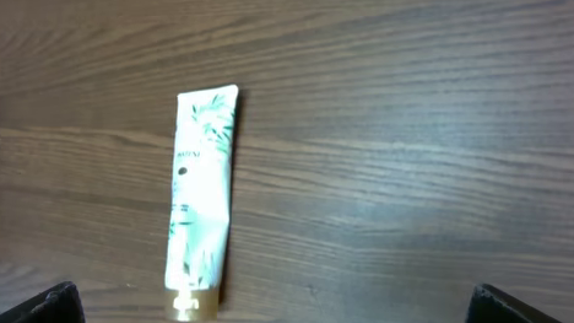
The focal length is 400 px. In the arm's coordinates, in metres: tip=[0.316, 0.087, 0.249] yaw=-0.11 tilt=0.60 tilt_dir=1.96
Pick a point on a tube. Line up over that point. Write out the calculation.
Tube: at (206, 106)
Spot straight below the gripper: (368, 228)
Error right in the image ≈ -0.146 m
Error up in the image ≈ 0.111 m
Image right, in the arm's axes = (cos(yaw), sin(yaw)) = (cos(-0.11), sin(-0.11)) = (0.994, -0.110)
Image up, in the arm's axes = (-sin(yaw), cos(yaw)) = (0.110, 0.994)
Move = error right × image right + error up × image up = -0.146 × (0.994, -0.110) + 0.111 × (0.110, 0.994) = (-0.133, 0.126) m
New position = tip + move = (0.316, 0.087) + (-0.133, 0.126) = (0.183, 0.213) m
Distance to move = √((-0.133)² + 0.126²) = 0.183 m
Lined up already (within 0.02 m)? 0.183 ≥ 0.02, so no
